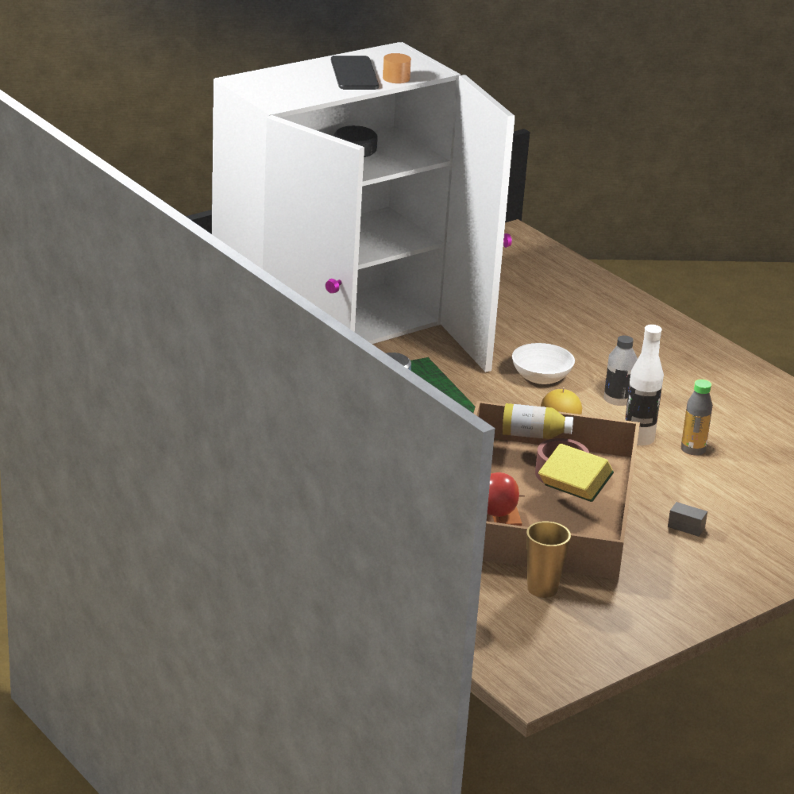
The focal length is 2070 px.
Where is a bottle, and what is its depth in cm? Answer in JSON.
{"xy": [534, 422], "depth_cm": 371.5}
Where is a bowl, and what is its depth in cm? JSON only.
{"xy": [542, 362], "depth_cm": 407.7}
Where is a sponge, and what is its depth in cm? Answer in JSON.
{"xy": [576, 472], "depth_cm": 358.8}
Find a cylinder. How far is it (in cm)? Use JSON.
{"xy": [396, 68], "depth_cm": 386.5}
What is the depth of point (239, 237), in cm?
391.9
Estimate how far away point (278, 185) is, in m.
3.752
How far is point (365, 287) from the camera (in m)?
4.306
